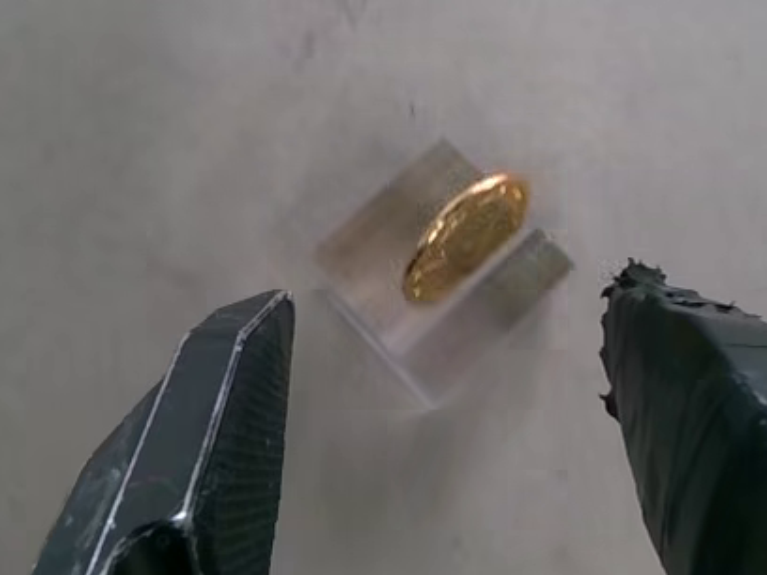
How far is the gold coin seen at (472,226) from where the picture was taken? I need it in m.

About 0.121 m

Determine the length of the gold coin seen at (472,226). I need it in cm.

About 2.7 cm

